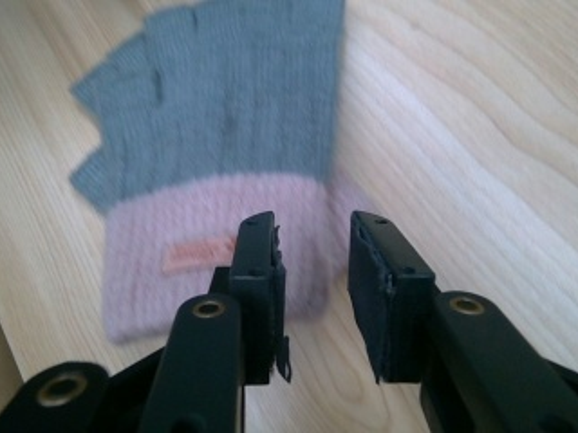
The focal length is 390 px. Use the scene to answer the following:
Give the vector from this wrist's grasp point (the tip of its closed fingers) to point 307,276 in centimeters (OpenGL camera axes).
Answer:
(0.1, -1.3, -2.5)

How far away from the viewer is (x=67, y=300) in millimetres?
169

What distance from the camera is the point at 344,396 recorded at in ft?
0.485

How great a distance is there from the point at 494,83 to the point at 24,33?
0.789 ft

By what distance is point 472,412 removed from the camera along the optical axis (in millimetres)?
56

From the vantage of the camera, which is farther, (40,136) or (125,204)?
(40,136)

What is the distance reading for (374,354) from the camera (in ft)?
0.272

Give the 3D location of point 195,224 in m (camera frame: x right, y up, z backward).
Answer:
(-0.032, -0.003, -0.134)

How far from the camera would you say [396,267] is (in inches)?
2.98

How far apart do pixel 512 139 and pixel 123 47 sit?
0.600 ft

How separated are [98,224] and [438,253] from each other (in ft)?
0.484

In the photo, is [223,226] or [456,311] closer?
[456,311]

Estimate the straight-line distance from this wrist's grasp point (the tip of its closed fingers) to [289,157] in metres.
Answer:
0.056

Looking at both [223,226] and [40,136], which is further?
[40,136]

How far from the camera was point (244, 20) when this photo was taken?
0.179m

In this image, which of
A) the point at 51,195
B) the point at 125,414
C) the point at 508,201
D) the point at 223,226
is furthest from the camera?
the point at 51,195

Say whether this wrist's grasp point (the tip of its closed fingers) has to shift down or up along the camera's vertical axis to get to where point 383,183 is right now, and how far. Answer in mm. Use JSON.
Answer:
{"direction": "up", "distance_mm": 23}

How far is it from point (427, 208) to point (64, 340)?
0.536ft

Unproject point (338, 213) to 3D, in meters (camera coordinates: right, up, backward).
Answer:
(0.021, 0.001, -0.164)

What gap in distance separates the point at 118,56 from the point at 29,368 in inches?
5.84

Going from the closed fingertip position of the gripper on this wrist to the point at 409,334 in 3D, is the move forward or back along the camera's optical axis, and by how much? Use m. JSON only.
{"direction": "back", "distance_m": 0.036}

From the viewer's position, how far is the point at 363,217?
0.326 feet

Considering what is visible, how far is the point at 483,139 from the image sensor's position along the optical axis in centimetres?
16.6

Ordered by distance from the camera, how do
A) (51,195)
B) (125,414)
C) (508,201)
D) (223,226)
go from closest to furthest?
(125,414) → (223,226) → (508,201) → (51,195)

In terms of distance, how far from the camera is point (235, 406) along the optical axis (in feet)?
0.163

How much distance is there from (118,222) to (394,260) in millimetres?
107

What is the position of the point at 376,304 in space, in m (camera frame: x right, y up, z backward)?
(0.018, -0.018, -0.081)
